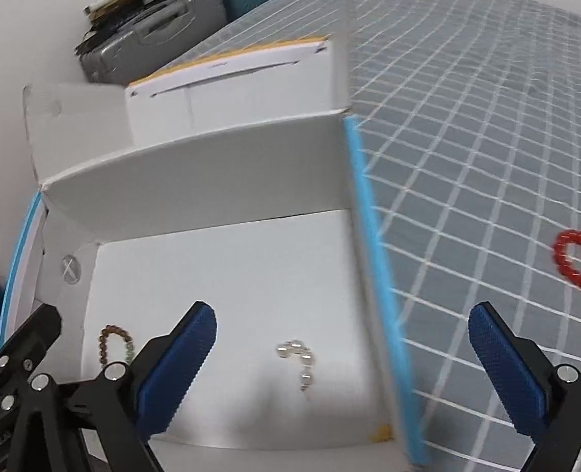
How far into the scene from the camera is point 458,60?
47.9 cm

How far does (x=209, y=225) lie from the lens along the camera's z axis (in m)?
0.33

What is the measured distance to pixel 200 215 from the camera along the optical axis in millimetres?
318

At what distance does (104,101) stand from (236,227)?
11.94 inches

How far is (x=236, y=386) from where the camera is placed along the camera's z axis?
0.24 m

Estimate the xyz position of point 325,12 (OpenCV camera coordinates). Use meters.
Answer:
(0.070, -0.607, 0.698)

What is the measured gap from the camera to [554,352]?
18.5cm

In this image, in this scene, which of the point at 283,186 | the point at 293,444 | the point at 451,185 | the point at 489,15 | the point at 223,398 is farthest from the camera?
the point at 489,15

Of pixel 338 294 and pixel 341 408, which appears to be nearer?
pixel 341 408

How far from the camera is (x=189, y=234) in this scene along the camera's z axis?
1.104 ft

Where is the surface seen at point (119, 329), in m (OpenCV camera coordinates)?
(-0.187, 0.100, 0.292)

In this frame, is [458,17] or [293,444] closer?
[293,444]

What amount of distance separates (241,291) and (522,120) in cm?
45.8

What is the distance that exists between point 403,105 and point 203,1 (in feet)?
2.44

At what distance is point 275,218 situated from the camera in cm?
32.4

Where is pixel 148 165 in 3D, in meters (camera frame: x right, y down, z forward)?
(-0.129, -0.059, 0.255)

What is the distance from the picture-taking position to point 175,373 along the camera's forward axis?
0.08m

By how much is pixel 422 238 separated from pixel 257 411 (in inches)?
8.54

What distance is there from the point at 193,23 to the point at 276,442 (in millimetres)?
986

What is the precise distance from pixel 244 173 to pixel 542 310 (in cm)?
29.7

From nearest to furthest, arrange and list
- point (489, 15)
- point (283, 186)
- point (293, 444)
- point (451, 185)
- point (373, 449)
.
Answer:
point (373, 449), point (293, 444), point (283, 186), point (451, 185), point (489, 15)

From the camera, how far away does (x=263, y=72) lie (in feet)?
1.35
